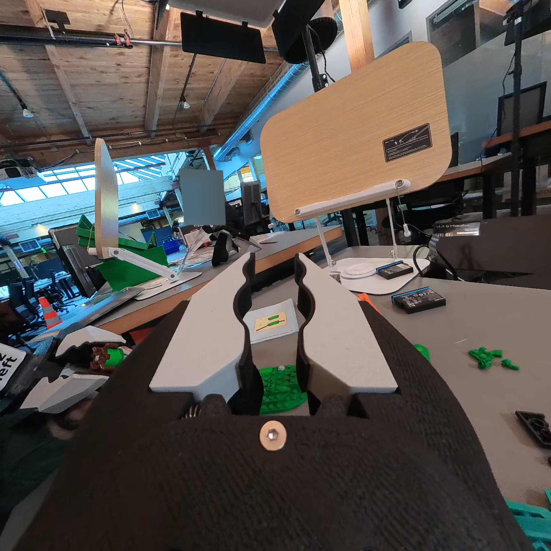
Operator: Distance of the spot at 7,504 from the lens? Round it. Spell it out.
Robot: Twenty-two centimetres.
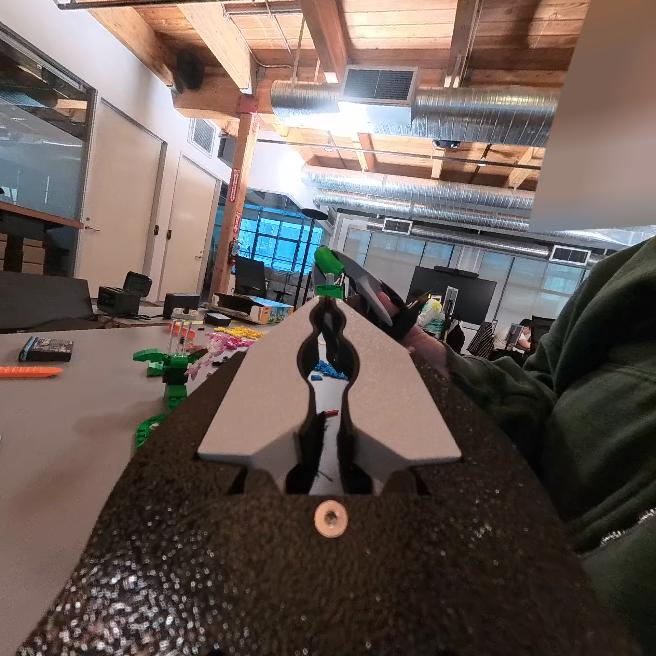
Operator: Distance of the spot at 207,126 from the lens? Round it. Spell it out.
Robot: Four hundred fifty-four centimetres.
